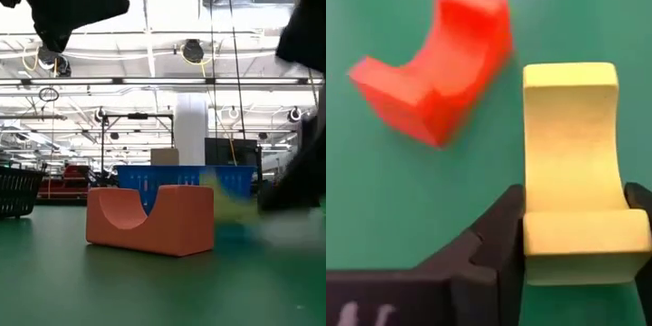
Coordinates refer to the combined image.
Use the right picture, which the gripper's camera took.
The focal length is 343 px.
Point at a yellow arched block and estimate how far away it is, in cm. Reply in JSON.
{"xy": [573, 159], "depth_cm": 10.3}
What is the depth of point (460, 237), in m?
0.070
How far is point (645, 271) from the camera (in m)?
0.083
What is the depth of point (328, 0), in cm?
19.7
